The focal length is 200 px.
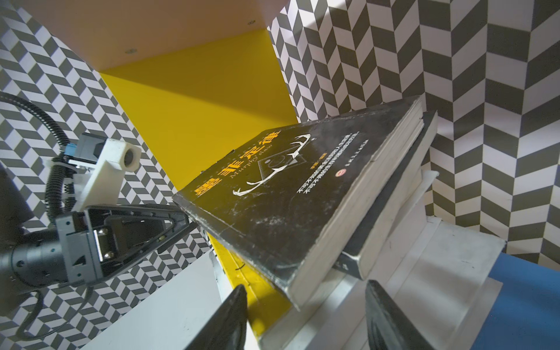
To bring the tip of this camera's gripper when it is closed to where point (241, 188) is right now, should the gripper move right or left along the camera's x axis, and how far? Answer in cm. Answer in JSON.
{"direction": "left", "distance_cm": 3.1}

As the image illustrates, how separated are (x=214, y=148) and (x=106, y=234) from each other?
0.150 m

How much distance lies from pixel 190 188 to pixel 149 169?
44.7 cm

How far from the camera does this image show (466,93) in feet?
0.655

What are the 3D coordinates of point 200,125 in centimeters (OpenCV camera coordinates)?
(-11.4, -6.7, 27.0)

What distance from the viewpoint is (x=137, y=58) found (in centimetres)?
20.9

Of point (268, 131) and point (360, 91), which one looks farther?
point (360, 91)

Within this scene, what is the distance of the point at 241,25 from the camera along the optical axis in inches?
9.88

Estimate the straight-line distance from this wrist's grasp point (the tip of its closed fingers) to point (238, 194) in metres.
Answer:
0.066

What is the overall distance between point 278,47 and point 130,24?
0.293 metres

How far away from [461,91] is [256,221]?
0.245 metres

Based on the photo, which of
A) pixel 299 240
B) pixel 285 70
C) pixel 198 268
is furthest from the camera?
pixel 198 268

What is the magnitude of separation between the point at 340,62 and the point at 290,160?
0.730 ft

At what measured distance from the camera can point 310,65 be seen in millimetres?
340

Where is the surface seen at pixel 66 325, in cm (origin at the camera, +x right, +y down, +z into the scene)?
(-54.0, 34.1, 48.6)

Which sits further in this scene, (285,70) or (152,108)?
(285,70)

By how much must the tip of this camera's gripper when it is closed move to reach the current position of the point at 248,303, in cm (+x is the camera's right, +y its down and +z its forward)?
(-1.8, 0.7, 0.2)

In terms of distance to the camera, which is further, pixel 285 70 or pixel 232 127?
pixel 285 70

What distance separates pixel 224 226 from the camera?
10.8cm

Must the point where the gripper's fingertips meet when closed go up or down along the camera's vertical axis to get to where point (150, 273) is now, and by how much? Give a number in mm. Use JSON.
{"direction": "down", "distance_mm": 212}

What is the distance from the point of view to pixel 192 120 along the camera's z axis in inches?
10.39

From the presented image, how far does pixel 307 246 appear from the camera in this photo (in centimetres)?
7.3

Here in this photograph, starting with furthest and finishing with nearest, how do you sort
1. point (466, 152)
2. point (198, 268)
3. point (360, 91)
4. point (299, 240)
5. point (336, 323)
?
point (198, 268) > point (360, 91) > point (466, 152) > point (336, 323) > point (299, 240)

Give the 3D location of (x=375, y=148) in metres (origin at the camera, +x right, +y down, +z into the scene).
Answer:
(0.050, -0.015, 0.107)

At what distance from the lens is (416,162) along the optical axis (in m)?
0.121

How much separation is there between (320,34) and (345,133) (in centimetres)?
23.3

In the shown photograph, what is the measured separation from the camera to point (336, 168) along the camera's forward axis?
110mm
